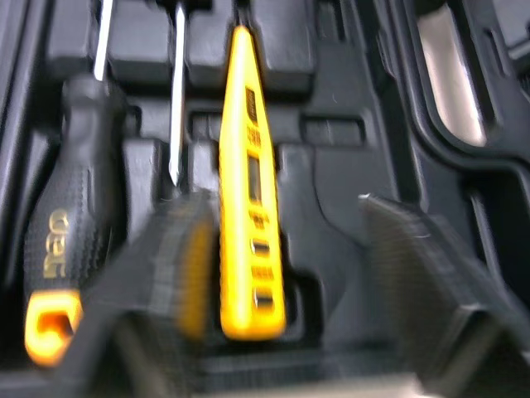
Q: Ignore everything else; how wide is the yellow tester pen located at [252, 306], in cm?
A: 1.9 cm
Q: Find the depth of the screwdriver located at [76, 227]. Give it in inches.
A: 3.6 in
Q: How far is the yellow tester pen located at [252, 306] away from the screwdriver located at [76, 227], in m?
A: 0.055 m
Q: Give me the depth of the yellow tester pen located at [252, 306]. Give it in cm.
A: 9.4 cm
